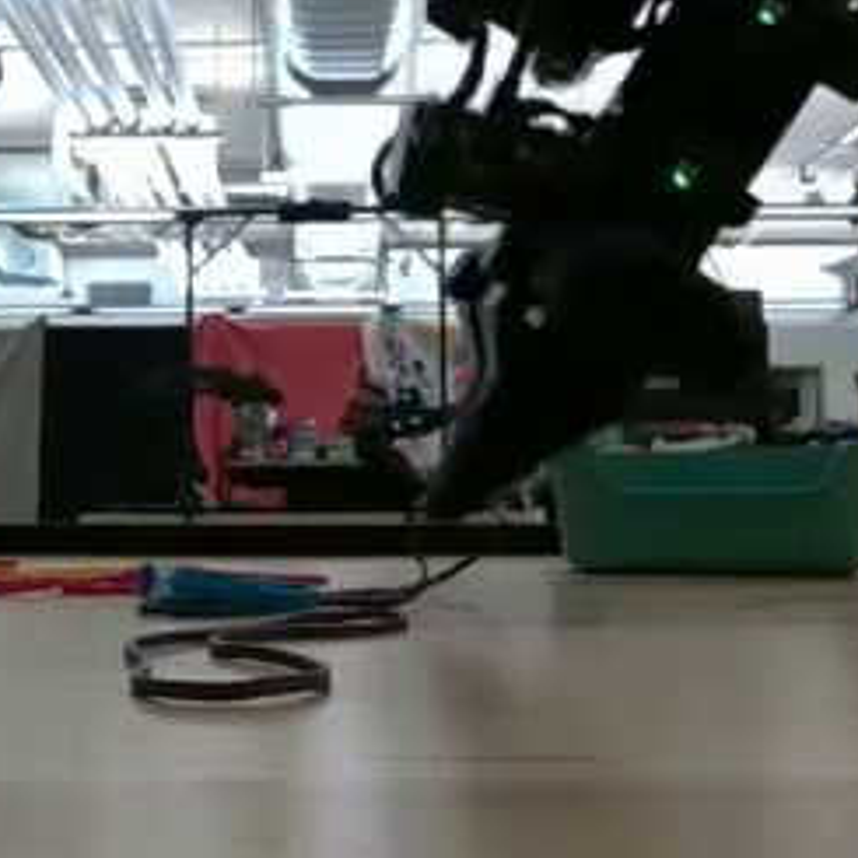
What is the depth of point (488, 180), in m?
0.37
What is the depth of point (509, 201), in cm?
37.1
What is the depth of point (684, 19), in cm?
37.9
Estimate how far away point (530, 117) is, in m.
0.35
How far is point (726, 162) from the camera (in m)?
0.37
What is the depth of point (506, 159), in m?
0.35
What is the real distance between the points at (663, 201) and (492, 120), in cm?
6.5
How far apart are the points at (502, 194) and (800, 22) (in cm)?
11.0
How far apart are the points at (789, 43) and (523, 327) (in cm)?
12.7
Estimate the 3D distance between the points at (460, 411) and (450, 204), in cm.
7.4
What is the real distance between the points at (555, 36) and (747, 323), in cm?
13.7
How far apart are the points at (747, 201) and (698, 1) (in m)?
0.07
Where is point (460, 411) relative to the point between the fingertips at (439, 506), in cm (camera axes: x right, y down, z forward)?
0.8, -3.3, 0.2
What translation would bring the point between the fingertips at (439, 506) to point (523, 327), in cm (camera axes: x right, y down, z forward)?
2.1, -6.1, -4.0
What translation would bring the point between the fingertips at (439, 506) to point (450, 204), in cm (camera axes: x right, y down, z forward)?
0.5, -10.7, 0.9
